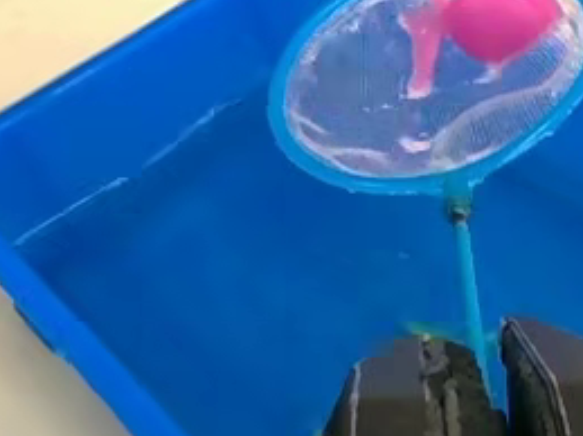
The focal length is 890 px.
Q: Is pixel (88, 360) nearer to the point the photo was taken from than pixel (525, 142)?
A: No.
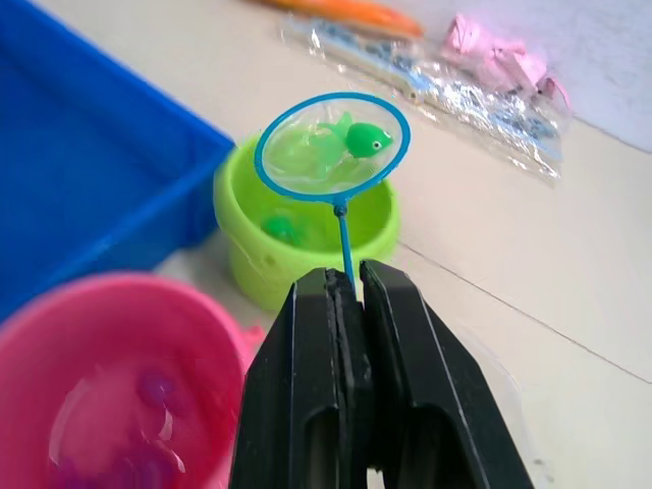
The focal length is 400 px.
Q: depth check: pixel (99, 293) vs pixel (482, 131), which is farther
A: Pixel (482, 131).
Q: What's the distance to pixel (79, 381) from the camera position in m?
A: 0.192 meters.
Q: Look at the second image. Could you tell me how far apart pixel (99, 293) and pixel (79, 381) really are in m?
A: 0.057 meters.
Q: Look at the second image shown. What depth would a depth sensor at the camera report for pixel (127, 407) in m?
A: 0.200 meters.
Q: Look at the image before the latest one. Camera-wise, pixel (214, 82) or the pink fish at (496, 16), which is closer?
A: The pink fish at (496, 16).
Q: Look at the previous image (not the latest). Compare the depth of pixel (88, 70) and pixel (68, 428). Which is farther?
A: Pixel (88, 70).
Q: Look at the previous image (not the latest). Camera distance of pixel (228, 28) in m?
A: 0.386 meters.
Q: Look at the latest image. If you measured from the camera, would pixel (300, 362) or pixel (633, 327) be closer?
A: Pixel (300, 362).
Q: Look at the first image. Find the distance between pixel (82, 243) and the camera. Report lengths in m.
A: 0.378 meters.
